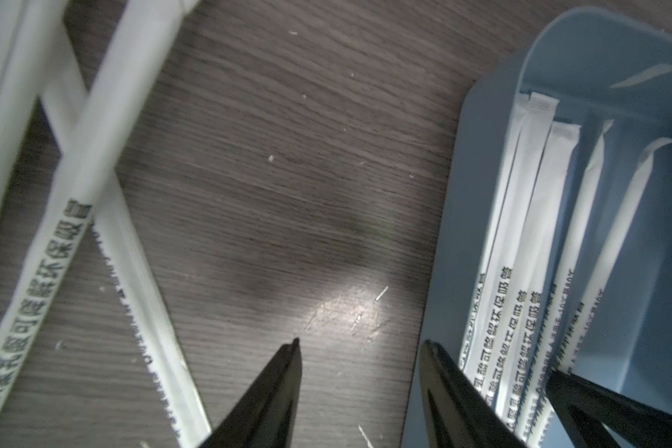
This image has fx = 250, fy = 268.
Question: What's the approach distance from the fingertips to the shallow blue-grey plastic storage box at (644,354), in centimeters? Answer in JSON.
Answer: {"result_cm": 5.0}

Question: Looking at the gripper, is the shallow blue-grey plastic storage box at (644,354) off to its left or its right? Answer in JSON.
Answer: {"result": "right"}

